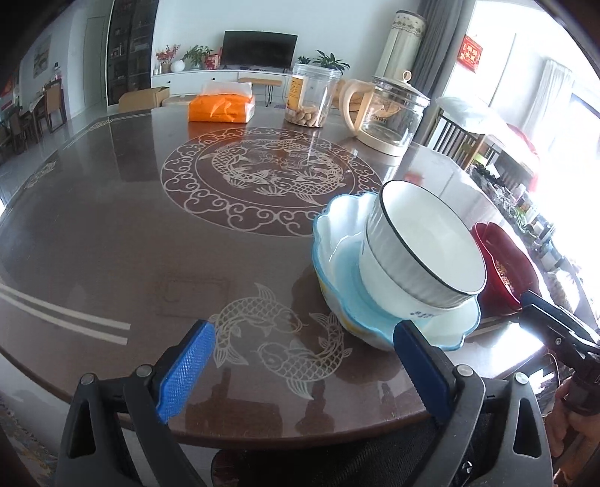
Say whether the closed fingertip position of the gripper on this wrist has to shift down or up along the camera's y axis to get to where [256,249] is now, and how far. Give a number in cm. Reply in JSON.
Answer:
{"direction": "up", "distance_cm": 4.3}

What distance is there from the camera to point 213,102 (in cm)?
39.3

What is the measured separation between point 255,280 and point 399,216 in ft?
0.46

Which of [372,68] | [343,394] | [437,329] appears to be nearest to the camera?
[343,394]

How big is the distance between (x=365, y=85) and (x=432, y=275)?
490 mm

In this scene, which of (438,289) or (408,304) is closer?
(438,289)

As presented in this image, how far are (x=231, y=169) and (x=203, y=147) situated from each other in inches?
3.79

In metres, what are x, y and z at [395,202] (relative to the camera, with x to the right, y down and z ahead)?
(0.078, -0.046, 0.181)

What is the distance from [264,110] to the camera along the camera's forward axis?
1.733 feet

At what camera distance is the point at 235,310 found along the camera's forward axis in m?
0.18

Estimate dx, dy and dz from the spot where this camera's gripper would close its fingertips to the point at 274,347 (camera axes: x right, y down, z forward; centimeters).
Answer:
(-2.2, 3.5, 3.7)

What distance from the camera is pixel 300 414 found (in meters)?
0.14

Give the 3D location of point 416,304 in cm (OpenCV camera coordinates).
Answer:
(7.7, 3.2, 14.3)

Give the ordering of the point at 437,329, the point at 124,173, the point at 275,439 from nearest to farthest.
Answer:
the point at 275,439 < the point at 437,329 < the point at 124,173

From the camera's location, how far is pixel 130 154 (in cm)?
29.8

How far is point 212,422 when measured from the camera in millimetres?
120

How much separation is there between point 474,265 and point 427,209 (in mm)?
68

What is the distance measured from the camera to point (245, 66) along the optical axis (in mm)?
1995

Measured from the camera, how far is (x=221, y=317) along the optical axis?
0.17 m

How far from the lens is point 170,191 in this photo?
25.4 centimetres

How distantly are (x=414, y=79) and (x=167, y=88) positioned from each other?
288.6 centimetres

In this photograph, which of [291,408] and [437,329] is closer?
[291,408]

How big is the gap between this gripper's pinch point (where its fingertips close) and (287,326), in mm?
57

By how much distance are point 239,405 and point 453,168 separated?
0.83 m

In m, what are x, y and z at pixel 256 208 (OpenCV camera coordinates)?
(-0.055, -0.058, 0.264)

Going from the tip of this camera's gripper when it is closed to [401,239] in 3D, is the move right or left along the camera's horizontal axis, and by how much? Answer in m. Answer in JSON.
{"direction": "right", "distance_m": 0.058}

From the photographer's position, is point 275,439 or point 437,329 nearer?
point 275,439
